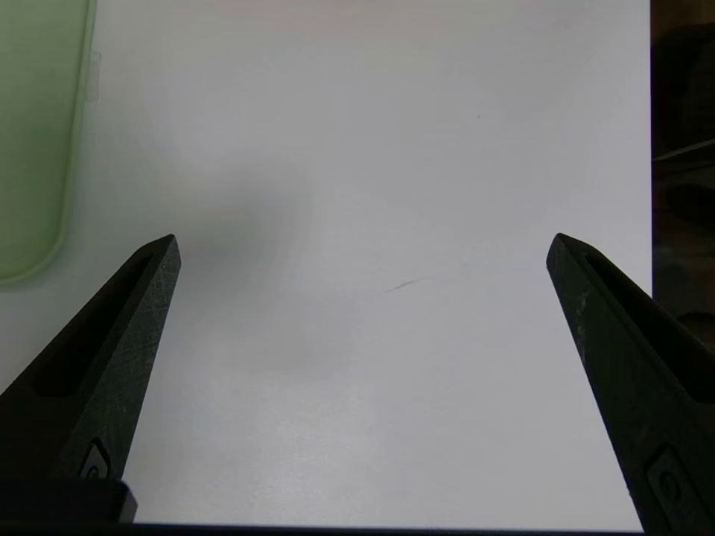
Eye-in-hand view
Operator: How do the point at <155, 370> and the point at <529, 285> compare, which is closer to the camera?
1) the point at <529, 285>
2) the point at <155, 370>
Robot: 2
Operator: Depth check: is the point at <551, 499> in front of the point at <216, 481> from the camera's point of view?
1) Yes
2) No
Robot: 2
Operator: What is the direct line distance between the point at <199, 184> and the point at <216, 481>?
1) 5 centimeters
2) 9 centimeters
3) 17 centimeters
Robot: 3
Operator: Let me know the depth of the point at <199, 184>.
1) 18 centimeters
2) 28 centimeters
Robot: 2
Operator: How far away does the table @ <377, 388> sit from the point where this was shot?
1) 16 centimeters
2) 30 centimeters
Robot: 2
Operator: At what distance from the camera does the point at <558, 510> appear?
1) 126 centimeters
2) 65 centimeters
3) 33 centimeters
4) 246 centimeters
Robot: 3
